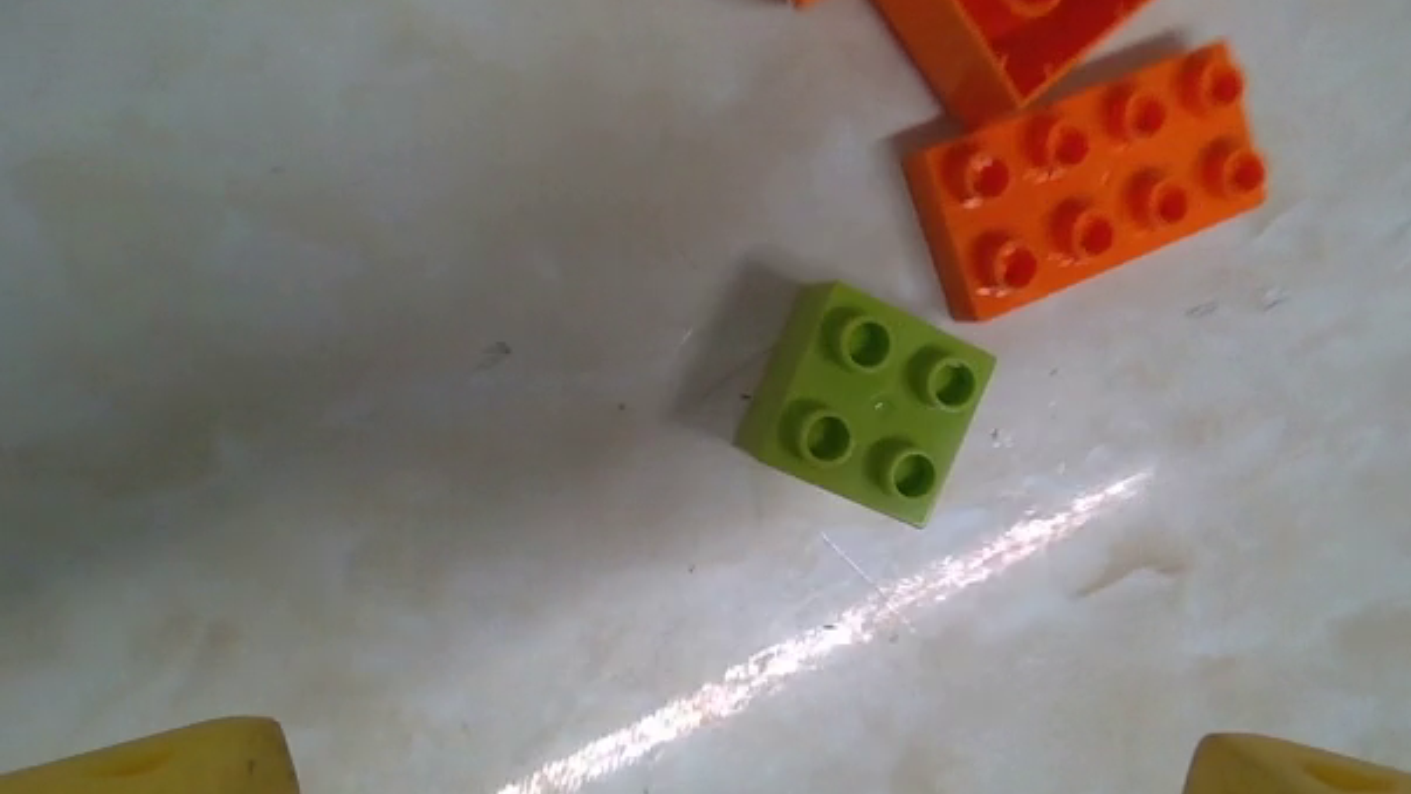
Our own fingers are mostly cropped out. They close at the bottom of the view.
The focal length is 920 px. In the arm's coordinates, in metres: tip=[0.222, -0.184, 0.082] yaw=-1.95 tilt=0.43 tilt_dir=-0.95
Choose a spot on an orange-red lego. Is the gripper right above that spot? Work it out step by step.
Orange-red lego: pixel (1054, 195)
Where the gripper would land: (641, 591)
Offset right in the image ≈ 0.071 m
Offset up in the image ≈ 0.070 m
Image right, in the arm's axes = (cos(yaw), sin(yaw)) = (cos(-1.95), sin(-1.95)) = (-0.370, -0.929)
Image up, in the arm's axes = (-sin(yaw), cos(yaw)) = (0.929, -0.370)
Move = offset right × image right + offset up × image up = 0.071 × (-0.370, -0.929) + 0.070 × (0.929, -0.370) = (0.039, -0.092) m
Goal = tip + move = (0.222, -0.184) + (0.039, -0.092) = (0.261, -0.276) m
Length of the move = √(0.039² + (-0.092)²) = 0.100 m
Lined up (within 0.02 m)? 0.100 ≥ 0.02, so no
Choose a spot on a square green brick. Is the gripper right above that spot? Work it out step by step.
Square green brick: pixel (866, 399)
Where the gripper would land: (641, 591)
Offset right in the image ≈ 0.033 m
Offset up in the image ≈ 0.036 m
Image right, in the arm's axes = (cos(yaw), sin(yaw)) = (cos(-1.95), sin(-1.95)) = (-0.370, -0.929)
Image up, in the arm's axes = (-sin(yaw), cos(yaw)) = (0.929, -0.370)
Move = offset right × image right + offset up × image up = 0.033 × (-0.370, -0.929) + 0.036 × (0.929, -0.370) = (0.021, -0.044) m
Goal = tip + move = (0.222, -0.184) + (0.021, -0.044) = (0.243, -0.228) m
Length of the move = √(0.021² + (-0.044)²) = 0.049 m
Lined up (within 0.02 m)? 0.049 ≥ 0.02, so no
